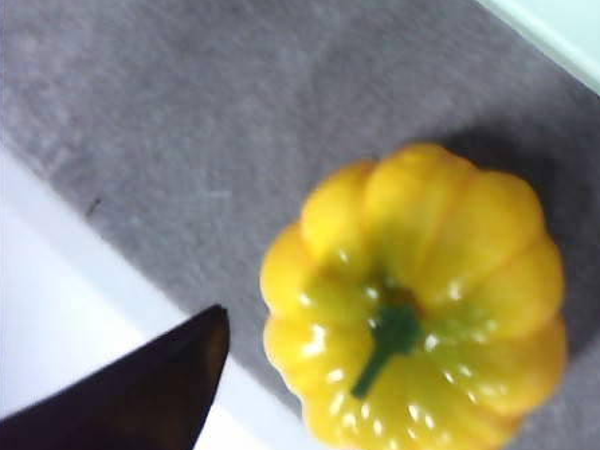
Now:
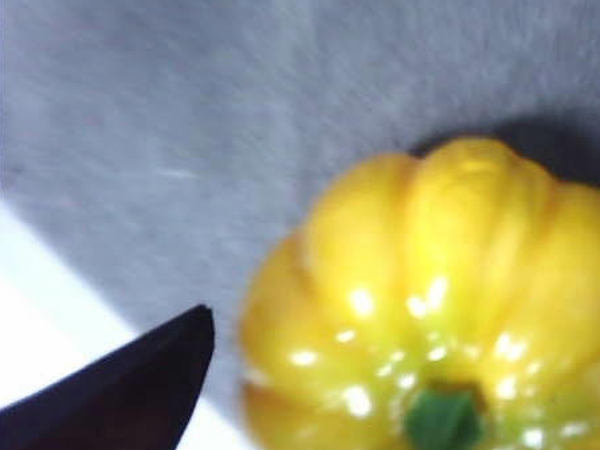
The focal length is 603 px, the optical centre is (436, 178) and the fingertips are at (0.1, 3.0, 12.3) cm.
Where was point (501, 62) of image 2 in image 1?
[445, 90]
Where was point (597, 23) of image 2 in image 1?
[512, 56]
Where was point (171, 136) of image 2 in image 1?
[212, 166]
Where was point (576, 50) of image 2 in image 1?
[499, 77]
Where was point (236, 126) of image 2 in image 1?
[259, 155]
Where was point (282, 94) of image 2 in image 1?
[291, 127]
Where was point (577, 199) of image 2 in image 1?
[489, 178]
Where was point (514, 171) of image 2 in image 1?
[442, 161]
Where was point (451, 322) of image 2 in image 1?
[398, 261]
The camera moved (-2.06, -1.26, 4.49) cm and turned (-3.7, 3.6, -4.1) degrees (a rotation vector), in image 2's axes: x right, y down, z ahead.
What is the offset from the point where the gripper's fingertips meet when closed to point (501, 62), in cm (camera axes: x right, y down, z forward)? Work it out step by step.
In image 1: (445, 90)
Lens distortion: small
Corrected for the turn = (445, 90) rotated by (3.7, -3.6, 4.1) degrees = (415, 49)
Disparity in x = 415 - 501 = -86 px
Pixels from centre = 415 - 436 = -21 px
Depth = (focal length × move right - pixels from centre × move ahead) / disparity = (603 × (-2.06) - (-21) × 4.49) / (-86) = (-1242.18 - (-94.29)) / (-86) = -1147.89 / (-86) = 13.3 cm
Right of the camera = (x - centre x) × depth / focal length = (501 - 436) × 13.3 / 603 = 1.4 cm
Down from the camera = (y - centre y) × depth / focal length = (62 - 178) × 13.3 / 603 = -2.6 cm
From the fingertips = (right, down, depth) - fingertips = (1.4, -2.6, 13.3) - (0.1, 3.0, 12.3) = (1.3, -5.6, 1.0) cm
Is that point where the fingertips would close? no
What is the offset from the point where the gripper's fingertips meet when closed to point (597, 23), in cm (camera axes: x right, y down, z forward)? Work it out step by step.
In image 1: (512, 56)
Lens distortion: small
Corrected for the turn = (512, 56) rotated by (3.7, -3.6, 4.1) degrees = (485, 20)
Disparity in x = 485 - 597 = -112 px
Pixels from centre = 485 - 436 = 49 px
Depth = (focal length × move right - pixels from centre × move ahead) / disparity = (603 × (-2.06) - 49 × 4.49) / (-112) = (-1242.18 - 220.01) / (-112) = -1462.19 / (-112) = 13.1 cm
Right of the camera = (x - centre x) × depth / focal length = (597 - 436) × 13.1 / 603 = 3.5 cm
Down from the camera = (y - centre y) × depth / focal length = (23 - 178) × 13.1 / 603 = -3.4 cm
From the fingertips = (right, down, depth) - fingertips = (3.5, -3.4, 13.1) - (0.1, 3.0, 12.3) = (3.4, -6.4, 0.8) cm
Is that point where the fingertips would close? no
